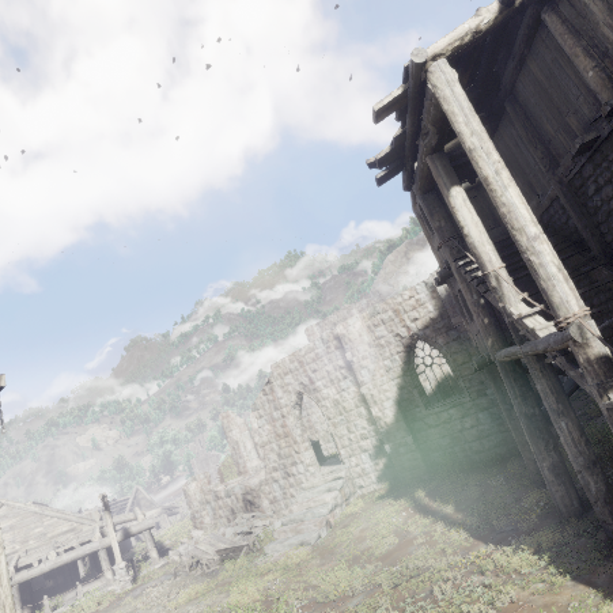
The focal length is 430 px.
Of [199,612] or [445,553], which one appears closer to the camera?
[445,553]

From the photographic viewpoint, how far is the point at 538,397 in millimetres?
16592

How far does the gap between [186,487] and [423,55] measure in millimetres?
25767

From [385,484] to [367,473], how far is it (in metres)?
0.98

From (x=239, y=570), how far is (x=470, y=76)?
57.6 ft

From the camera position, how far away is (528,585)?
7.79m

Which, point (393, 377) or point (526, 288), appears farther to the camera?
point (393, 377)

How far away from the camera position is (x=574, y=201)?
9169 mm

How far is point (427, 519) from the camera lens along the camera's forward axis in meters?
14.3

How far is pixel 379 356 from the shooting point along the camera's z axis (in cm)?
1956

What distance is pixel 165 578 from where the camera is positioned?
20.5 metres

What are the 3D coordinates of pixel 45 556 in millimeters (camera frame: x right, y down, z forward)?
(-13901, 13316, 22613)

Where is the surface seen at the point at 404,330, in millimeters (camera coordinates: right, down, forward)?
(4207, 1068, 18927)

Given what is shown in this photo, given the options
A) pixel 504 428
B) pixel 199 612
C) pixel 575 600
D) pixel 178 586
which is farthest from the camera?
pixel 178 586

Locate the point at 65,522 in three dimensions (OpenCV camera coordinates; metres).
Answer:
(-14.25, 12.79, 25.19)

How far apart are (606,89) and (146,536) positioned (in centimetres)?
2774

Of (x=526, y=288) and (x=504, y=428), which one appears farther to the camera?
(x=504, y=428)

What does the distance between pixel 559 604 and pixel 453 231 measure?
325 inches

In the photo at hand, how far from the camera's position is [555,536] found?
29.7ft

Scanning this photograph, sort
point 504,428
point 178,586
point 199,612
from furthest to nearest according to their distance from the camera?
point 178,586 → point 504,428 → point 199,612

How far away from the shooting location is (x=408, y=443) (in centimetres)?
1839

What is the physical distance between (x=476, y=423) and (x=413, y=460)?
3.02 metres

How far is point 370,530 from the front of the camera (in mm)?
15792
